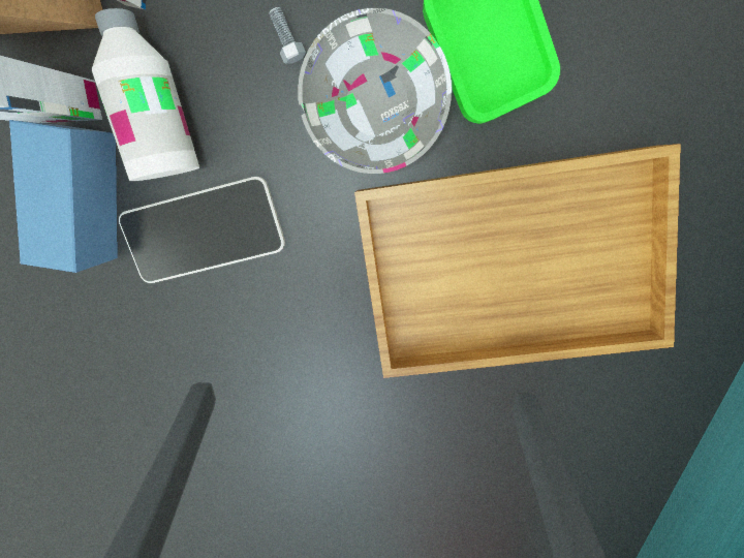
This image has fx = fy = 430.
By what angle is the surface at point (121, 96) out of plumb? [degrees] 90
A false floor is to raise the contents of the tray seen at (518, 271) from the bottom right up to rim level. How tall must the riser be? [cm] 2.4
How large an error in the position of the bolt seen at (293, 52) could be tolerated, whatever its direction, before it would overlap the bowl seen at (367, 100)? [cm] 3.1
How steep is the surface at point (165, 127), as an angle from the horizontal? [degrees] 50
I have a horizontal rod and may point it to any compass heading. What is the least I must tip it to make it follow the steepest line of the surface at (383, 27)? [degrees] 69
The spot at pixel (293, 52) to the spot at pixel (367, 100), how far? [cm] 7.5
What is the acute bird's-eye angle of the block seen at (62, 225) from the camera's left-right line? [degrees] 82
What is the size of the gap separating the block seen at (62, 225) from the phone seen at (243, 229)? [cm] 0.5
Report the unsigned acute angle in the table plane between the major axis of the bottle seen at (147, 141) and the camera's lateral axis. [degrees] 78
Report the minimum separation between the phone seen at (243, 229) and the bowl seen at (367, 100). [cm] 8.1
